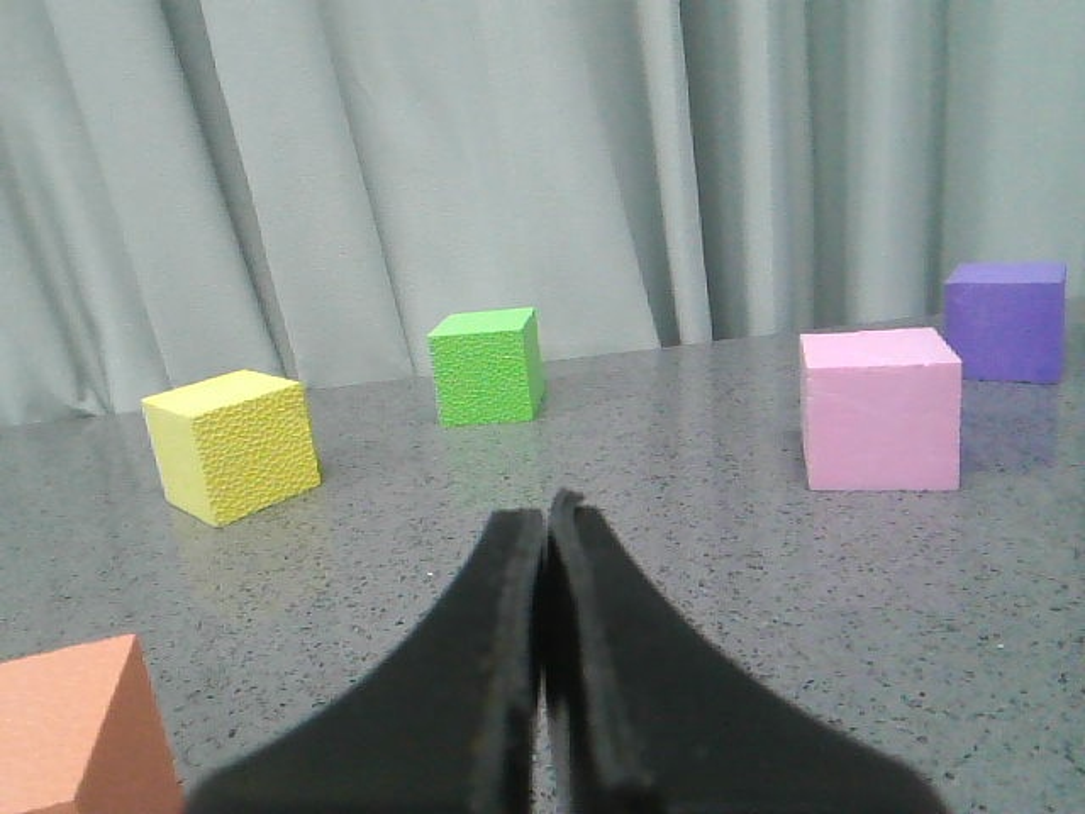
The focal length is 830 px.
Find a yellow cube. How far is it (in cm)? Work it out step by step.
Position in the image: (231, 436)
Endpoints: (157, 466), (308, 428)
Apparent size = √((308 - 157)² + (466 - 428)²) = 156 px
True size ≈ 8.3 cm
Distance from the camera = focal length · true size / apparent size = 830 · 8.3 / 156 = 44.2 cm
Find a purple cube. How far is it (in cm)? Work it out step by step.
Position in the image: (1004, 306)
Endpoints: (1005, 263), (1005, 380)
Apparent size = 380 - 263 = 117 px
True size ≈ 7.2 cm
Distance from the camera = focal length · true size / apparent size = 830 · 7.2 / 117 = 51.1 cm
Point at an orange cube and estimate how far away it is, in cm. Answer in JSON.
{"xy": [85, 747], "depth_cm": 17.3}
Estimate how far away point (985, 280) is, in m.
0.489
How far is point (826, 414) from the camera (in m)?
0.372
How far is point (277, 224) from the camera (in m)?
0.610
